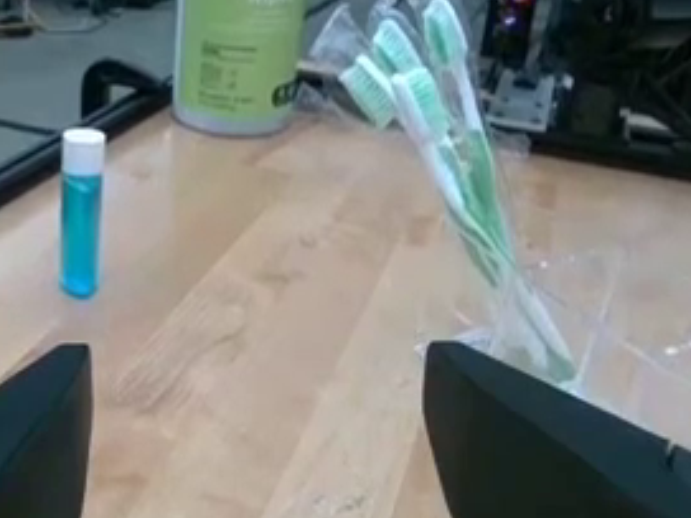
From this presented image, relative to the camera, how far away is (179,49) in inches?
27.40

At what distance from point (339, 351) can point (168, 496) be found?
0.457ft

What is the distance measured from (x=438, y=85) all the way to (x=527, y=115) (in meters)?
0.424

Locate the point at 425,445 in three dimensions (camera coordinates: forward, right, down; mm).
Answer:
(393, 34, 85)

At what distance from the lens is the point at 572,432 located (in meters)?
0.083

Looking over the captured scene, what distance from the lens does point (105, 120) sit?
2.199ft

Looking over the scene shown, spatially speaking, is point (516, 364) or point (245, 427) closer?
point (245, 427)

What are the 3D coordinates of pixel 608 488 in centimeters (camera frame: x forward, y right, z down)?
(7.4, 2.1, 1.9)

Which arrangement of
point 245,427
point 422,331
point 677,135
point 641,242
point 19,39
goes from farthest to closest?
point 19,39 → point 677,135 → point 641,242 → point 422,331 → point 245,427

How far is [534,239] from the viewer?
60.4 centimetres

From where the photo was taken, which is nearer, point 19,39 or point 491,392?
point 491,392

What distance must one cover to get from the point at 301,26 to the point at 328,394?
389mm

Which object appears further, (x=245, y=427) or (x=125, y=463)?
(x=245, y=427)

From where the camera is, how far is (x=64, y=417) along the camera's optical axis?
85mm

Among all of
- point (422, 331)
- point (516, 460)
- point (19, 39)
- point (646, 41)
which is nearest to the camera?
point (516, 460)

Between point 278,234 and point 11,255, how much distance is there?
17.7 cm

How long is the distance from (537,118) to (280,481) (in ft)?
1.714

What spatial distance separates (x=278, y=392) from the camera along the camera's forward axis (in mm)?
408

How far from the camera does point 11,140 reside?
9.267 ft

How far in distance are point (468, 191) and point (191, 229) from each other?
0.707 feet

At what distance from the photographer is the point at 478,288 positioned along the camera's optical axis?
531mm

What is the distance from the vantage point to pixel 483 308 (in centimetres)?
51.1

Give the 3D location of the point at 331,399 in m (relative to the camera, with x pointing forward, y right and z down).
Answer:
(0.412, -0.009, 0.069)
